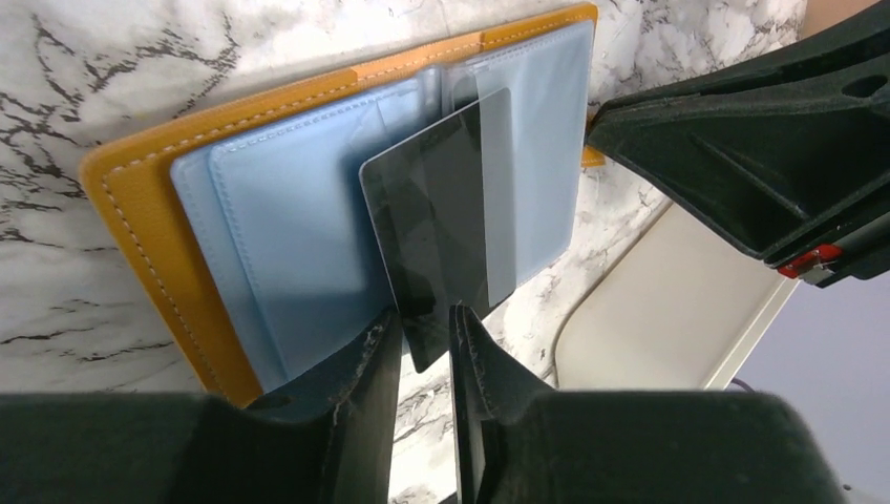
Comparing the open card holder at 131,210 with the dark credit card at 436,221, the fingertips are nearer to the dark credit card.
